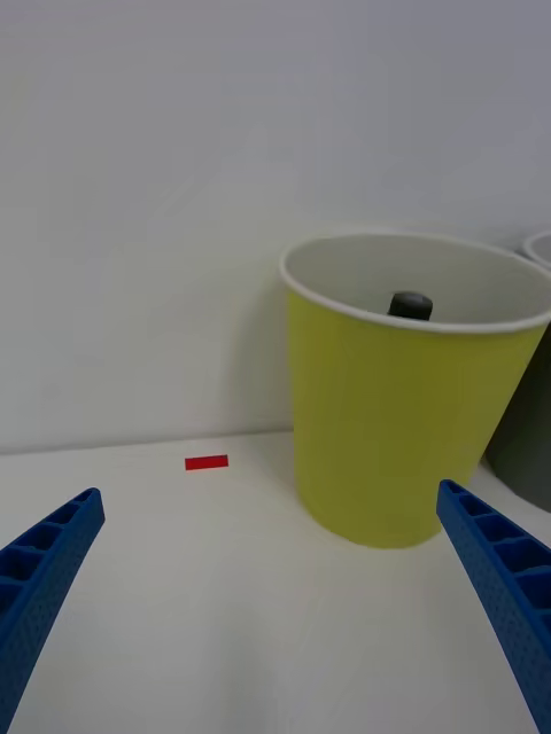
straight-line distance the point at (466, 90) to the light green bin located at (396, 423): 0.292 metres
viewer distance to the light green bin located at (396, 423): 0.314 metres
farther target (the point at (126, 373), the point at (100, 83)): the point at (126, 373)
front-most of the point at (198, 104), the point at (229, 298): the point at (198, 104)
the point at (342, 284) or the point at (297, 115) farther away: the point at (342, 284)
estimated depth of the point at (466, 90): 0.377 metres
the point at (297, 115) to the point at (198, 104) dist: 0.080 metres
Euclidean distance the point at (126, 373) to the point at (229, 298): 0.132 metres
